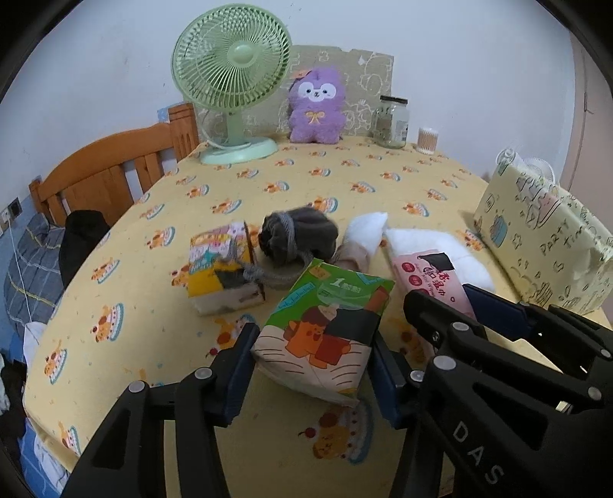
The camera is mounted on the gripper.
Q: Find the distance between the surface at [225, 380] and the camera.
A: It's 75mm away.
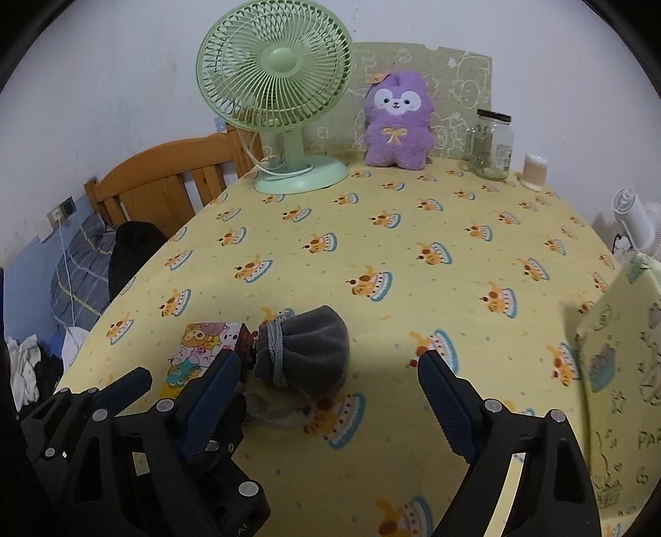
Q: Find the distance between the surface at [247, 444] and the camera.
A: It's 126mm away.
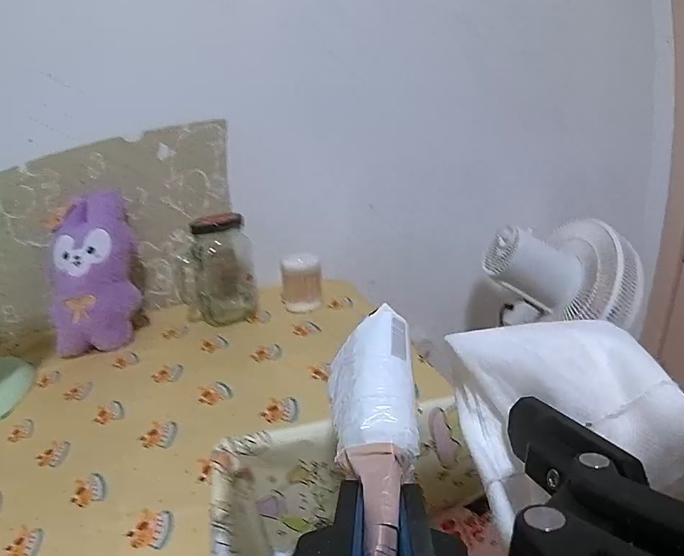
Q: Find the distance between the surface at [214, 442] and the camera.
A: It's 354mm away.
